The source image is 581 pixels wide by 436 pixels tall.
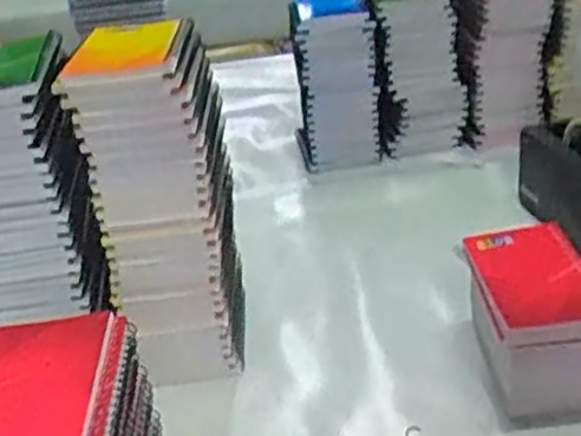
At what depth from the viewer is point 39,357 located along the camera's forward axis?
1.406 feet

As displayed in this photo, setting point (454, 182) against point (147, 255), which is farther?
point (454, 182)

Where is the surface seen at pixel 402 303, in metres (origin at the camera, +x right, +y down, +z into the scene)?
(0.107, 0.081, 0.756)

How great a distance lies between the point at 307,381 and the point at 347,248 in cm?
22.0

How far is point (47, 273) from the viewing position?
24.25 inches

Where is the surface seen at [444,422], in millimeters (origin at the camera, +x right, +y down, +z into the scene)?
(117, 155, 600)

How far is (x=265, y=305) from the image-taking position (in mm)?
764

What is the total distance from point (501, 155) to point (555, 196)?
5.78 inches

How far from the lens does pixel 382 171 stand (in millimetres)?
950

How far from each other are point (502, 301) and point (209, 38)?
1.435m

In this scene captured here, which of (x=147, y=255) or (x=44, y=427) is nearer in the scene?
(x=44, y=427)

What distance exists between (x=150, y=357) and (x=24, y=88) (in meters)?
0.245

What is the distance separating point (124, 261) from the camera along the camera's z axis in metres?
0.623

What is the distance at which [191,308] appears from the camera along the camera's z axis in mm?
644

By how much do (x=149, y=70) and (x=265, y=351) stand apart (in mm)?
281

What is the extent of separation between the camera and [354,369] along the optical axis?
2.202 feet

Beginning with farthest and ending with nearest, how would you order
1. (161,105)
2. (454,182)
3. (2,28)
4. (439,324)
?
(2,28), (454,182), (439,324), (161,105)

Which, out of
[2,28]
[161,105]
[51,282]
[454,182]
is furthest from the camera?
[2,28]

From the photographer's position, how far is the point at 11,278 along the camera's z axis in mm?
613

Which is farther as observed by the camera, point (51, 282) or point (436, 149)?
point (436, 149)

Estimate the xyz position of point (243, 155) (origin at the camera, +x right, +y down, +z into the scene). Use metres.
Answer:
(-0.060, -0.081, 1.018)

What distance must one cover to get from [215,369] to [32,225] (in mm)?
192

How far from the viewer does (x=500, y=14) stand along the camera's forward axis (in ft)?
3.020
